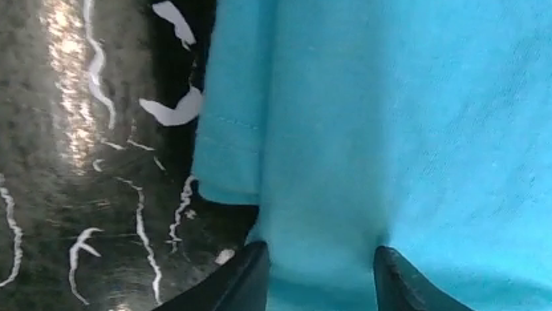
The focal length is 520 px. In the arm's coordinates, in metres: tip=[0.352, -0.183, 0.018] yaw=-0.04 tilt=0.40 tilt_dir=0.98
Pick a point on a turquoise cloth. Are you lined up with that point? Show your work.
Turquoise cloth: at (477, 71)
Where the gripper would land: (317, 259)
Gap right in the picture ≈ 0.040 m
Gap up in the picture ≈ 0.055 m
Picture right, in the arm's axes = (cos(yaw), sin(yaw)) = (cos(-0.04), sin(-0.04)) = (0.999, -0.040)
Picture up, in the arm's axes = (-sin(yaw), cos(yaw)) = (0.040, 0.999)
Move = gap right × picture right + gap up × picture up = 0.040 × (0.999, -0.040) + 0.055 × (0.040, 0.999) = (0.042, 0.053) m
Goal = tip + move = (0.352, -0.183) + (0.042, 0.053) = (0.394, -0.130) m
Length of the move = √(0.042² + 0.053²) = 0.068 m
Lined up (within 0.02 m)? 0.068 ≥ 0.02, so no
